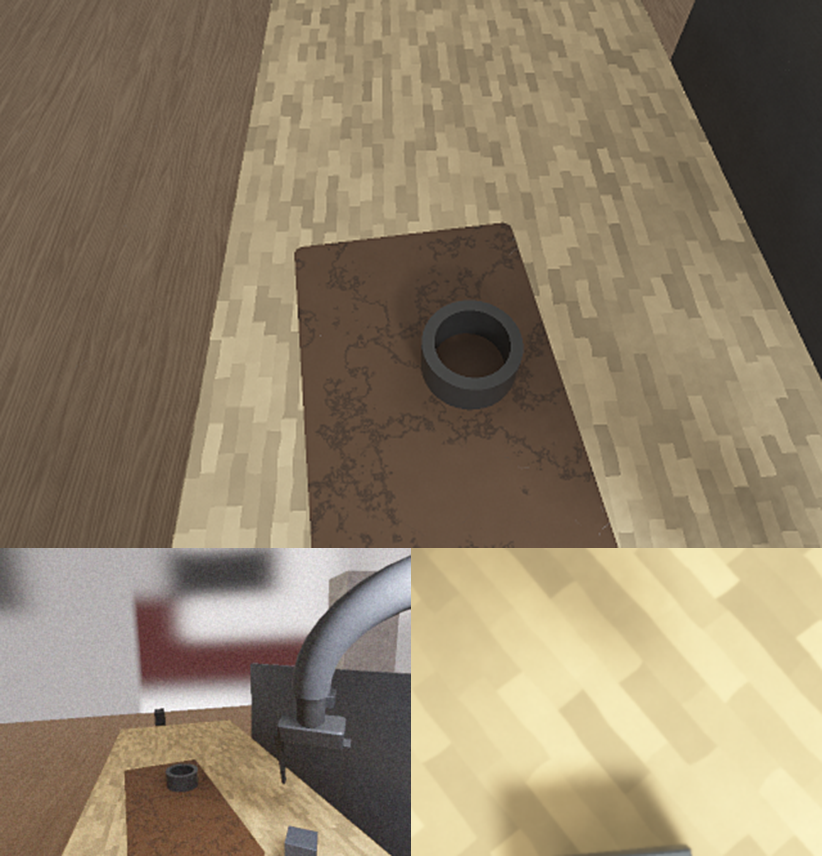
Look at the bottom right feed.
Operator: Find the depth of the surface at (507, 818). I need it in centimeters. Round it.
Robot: Somewhere near 30 centimeters.
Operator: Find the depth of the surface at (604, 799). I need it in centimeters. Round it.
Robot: Somewhere near 30 centimeters.
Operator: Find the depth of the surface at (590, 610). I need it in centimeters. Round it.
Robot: Somewhere near 32 centimeters.
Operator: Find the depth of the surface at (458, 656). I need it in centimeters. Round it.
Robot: Somewhere near 32 centimeters.
